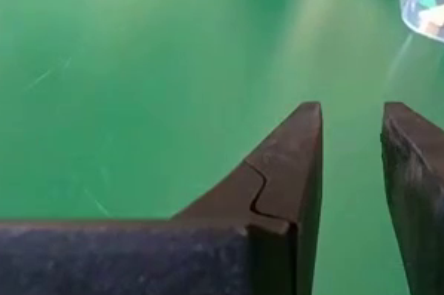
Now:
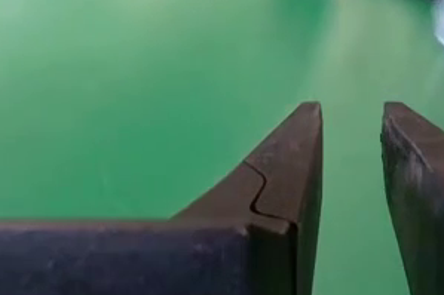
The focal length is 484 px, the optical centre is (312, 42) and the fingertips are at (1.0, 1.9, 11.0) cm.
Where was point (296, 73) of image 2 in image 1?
[261, 59]
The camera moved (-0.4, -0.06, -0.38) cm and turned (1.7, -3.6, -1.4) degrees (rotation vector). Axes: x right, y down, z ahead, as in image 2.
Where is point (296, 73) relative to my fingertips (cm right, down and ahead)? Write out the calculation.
Same point in image 1: (261, 59)
Lens distortion: small
Corrected for the turn = (261, 59) rotated by (-1.7, 3.6, 1.4) degrees = (291, 72)
Shift in x = 291 - 296 = -5 px, too small to triangulate
Depth ≈ 35.9 cm
Right of the camera = (x - centre x) × depth / focal length = (296 - 312) × 35.9 / 484 = -1.2 cm
Down from the camera = (y - centre y) × depth / focal length = (73 - 42) × 35.9 / 484 = 2.3 cm
From the fingertips = (right, down, depth) - fingertips = (-1.2, 2.3, 35.9) - (1.0, 1.9, 11.0) = (-2.2, 0.4, 24.9) cm
Between the fingers? no
